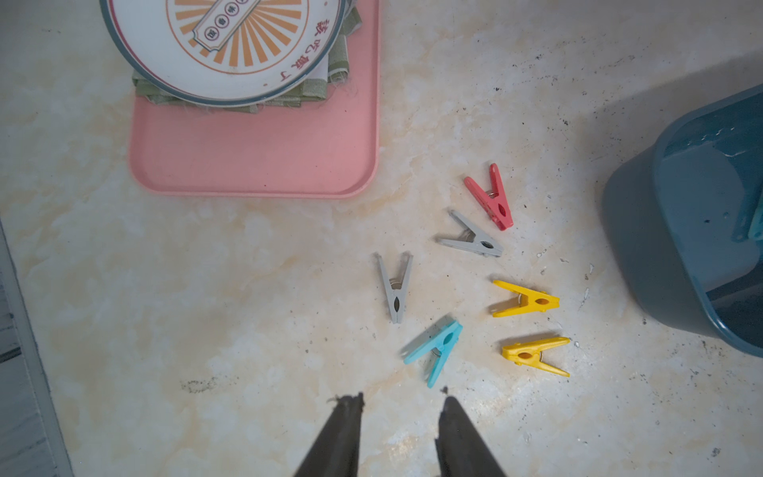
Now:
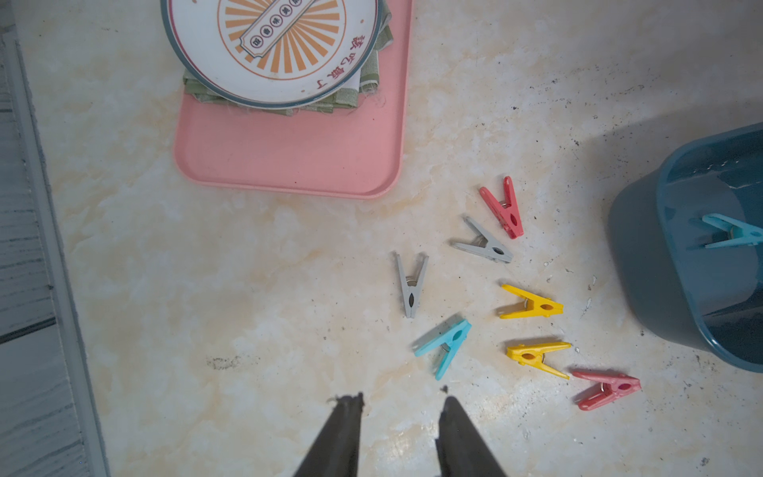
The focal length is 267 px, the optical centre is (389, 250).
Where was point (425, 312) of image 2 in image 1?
[412, 315]
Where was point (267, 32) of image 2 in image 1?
[223, 23]
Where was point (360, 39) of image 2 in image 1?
[325, 24]
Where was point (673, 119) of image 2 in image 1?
[667, 89]
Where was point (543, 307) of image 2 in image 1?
[538, 301]
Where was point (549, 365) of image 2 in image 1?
[547, 363]
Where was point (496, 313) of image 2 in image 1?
[489, 311]
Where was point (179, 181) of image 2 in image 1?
[138, 193]
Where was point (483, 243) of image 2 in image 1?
[471, 238]
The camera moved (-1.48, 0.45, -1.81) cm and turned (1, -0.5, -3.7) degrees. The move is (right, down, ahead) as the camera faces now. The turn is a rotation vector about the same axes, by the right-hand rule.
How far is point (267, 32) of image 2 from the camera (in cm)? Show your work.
In image 1: (223, 23)
Lens distortion: small, but non-square pixels can throw off triangulation
Estimated depth: about 26.0 cm
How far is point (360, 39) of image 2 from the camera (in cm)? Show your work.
In image 1: (325, 24)
Lens distortion: small, but non-square pixels can throw off triangulation
Estimated depth: about 25.6 cm
